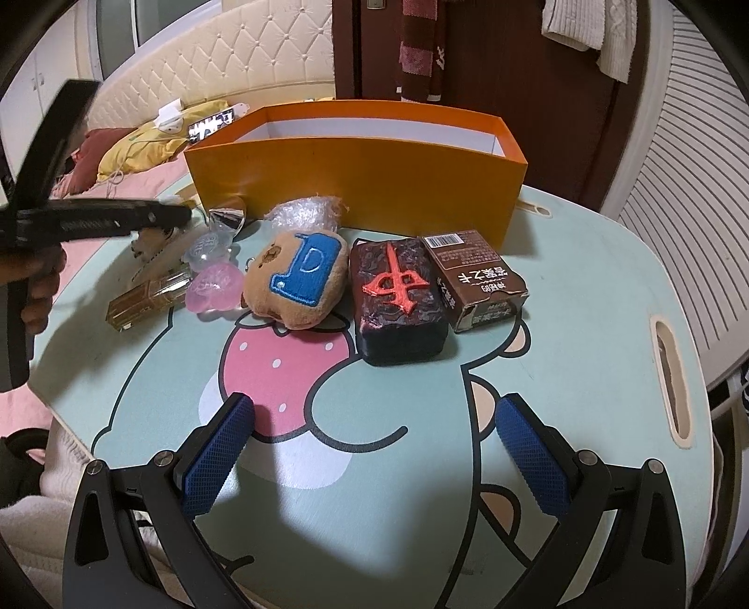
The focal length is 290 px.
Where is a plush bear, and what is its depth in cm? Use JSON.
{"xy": [295, 282], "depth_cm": 12.1}
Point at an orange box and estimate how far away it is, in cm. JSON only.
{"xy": [407, 167], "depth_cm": 14.3}
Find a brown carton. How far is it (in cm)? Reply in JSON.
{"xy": [480, 290], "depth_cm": 12.6}
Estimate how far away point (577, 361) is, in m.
0.123
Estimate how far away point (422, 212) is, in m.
0.165
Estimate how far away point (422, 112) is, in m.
0.208
